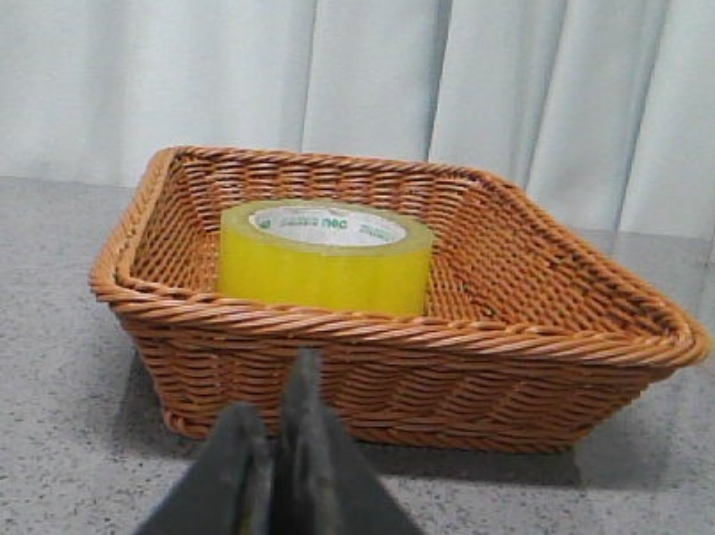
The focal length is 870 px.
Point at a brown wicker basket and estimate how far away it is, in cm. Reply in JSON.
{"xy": [539, 336], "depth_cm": 31.9}
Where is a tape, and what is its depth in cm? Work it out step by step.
Pixel: (326, 255)
Edge pixels: (220, 244), (429, 263)
Size in pixels = √((429 - 220)² + (263 - 244)²) = 210 px
Actual size ≈ 10.4 cm
Distance from the camera = focal length · actual size / size in pixels = 870 · 10.4 / 210 = 43.1 cm
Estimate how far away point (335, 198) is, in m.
0.63
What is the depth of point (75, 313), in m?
0.47
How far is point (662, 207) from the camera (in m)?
0.82
